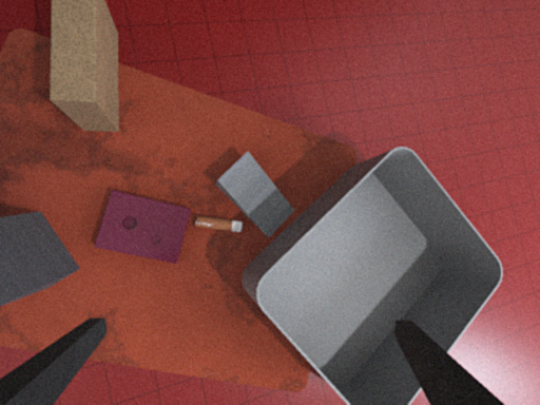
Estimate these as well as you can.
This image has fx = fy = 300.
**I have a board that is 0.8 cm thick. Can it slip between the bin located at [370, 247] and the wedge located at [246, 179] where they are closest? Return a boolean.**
False

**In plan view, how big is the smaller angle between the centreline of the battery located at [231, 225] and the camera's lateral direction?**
About 7°

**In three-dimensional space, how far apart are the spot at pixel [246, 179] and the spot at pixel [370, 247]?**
About 16.0 cm

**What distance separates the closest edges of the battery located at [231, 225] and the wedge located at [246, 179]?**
About 0.9 cm

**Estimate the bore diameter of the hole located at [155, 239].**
About 0.9 cm

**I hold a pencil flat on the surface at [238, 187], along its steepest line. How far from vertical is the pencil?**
About 71°

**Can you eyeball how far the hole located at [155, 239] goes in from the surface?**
About 0.3 cm

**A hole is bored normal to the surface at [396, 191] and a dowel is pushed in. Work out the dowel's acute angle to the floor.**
About 1°

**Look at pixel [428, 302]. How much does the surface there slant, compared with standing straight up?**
About 0°

